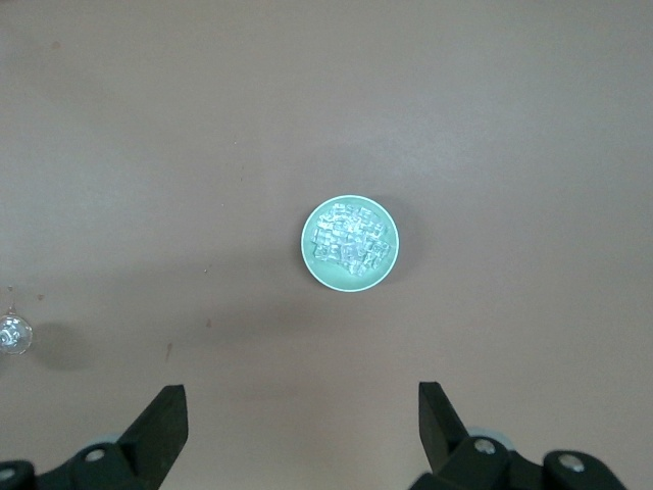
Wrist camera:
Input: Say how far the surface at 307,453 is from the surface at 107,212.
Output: ~50.6 cm
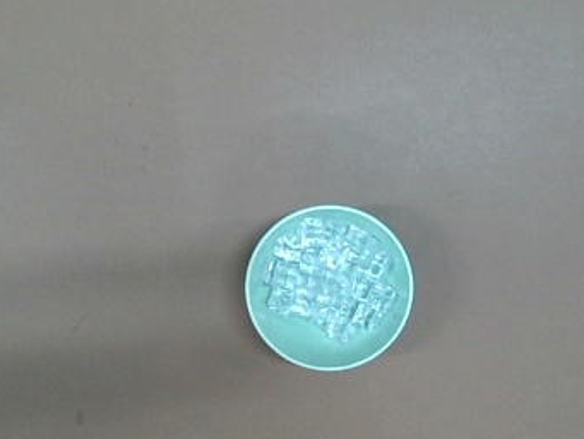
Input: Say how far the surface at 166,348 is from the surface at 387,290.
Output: ~20.5 cm
